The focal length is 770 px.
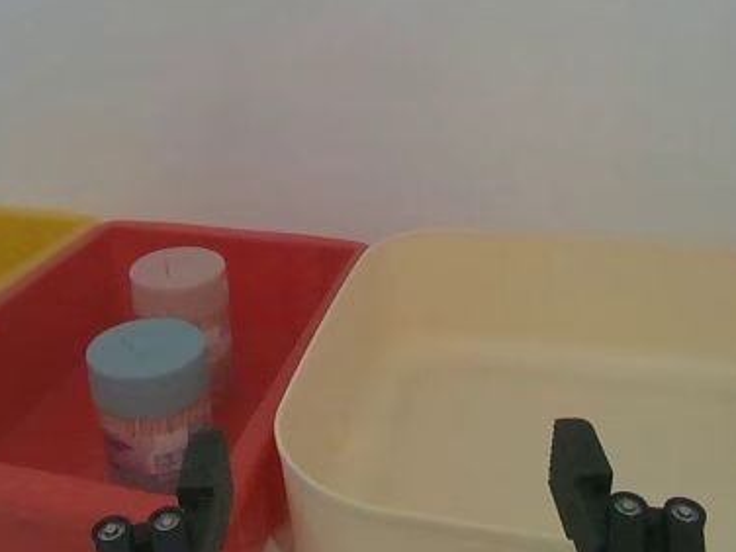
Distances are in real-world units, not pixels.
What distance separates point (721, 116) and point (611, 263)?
4.04 inches

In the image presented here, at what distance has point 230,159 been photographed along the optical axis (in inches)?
21.30

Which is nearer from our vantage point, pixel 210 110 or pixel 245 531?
pixel 245 531

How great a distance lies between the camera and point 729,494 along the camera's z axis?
0.38 meters

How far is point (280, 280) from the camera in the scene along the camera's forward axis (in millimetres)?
479

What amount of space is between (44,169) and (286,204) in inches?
8.11

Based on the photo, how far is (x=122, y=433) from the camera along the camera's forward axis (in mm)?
345

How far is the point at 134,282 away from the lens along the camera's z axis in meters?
0.39

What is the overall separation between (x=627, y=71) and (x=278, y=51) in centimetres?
21.1

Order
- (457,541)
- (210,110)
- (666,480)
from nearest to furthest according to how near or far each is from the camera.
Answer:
(457,541) → (666,480) → (210,110)

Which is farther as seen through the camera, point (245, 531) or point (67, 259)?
point (67, 259)

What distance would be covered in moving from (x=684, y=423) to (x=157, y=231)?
13.11 inches

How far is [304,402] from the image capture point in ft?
1.09

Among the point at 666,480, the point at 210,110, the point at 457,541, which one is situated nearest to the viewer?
the point at 457,541

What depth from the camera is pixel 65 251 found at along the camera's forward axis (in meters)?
0.46

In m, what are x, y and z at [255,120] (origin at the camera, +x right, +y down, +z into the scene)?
(-0.077, -0.106, 0.522)

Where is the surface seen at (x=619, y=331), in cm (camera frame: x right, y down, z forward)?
(14.7, 3.3, 45.6)

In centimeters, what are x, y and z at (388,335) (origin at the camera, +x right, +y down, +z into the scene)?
(1.2, 3.5, 45.8)

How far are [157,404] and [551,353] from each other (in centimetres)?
24.0

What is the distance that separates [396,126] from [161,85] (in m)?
0.17

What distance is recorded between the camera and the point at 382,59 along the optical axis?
18.62 inches

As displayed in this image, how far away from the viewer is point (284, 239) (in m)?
0.47

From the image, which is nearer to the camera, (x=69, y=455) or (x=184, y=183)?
(x=69, y=455)
